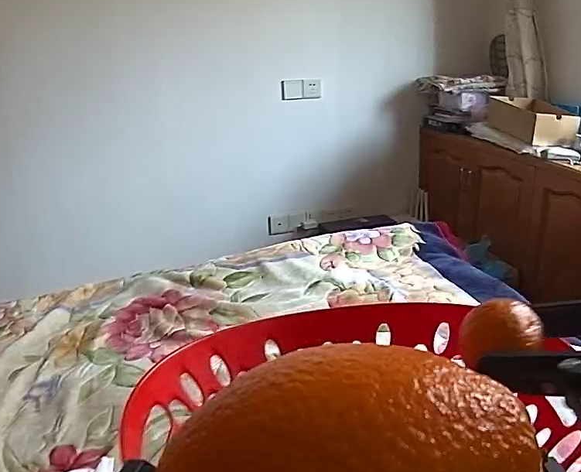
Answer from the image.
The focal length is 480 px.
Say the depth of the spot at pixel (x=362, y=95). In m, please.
I'd estimate 2.055 m.

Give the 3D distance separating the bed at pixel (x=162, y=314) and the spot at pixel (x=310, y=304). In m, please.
I'd say 0.345 m.

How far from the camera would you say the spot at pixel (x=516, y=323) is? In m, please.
Roughly 0.192 m from the viewpoint.

